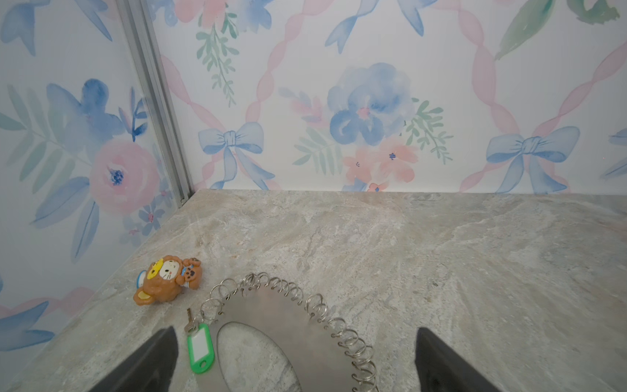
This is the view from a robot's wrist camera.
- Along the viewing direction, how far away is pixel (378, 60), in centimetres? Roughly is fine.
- Pixel (378, 60) sits about 44 cm away.
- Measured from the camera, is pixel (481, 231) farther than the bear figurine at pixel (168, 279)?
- Yes
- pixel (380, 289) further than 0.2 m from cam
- Yes
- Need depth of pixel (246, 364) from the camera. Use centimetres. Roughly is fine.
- About 22 cm from the camera.
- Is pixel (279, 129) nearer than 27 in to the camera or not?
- Yes
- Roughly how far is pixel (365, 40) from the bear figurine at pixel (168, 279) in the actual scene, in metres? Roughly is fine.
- Straight line: 0.45 m.
